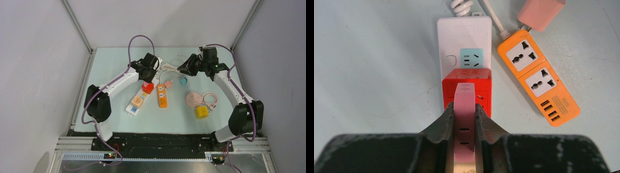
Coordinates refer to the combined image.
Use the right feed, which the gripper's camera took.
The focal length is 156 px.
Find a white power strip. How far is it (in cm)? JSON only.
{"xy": [463, 36], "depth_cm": 22.1}
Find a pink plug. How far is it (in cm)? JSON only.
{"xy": [465, 119], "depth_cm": 11.7}
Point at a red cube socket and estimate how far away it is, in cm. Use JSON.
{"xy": [483, 81], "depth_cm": 17.6}
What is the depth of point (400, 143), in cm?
3.3
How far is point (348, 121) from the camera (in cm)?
33.5
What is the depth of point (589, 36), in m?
0.23
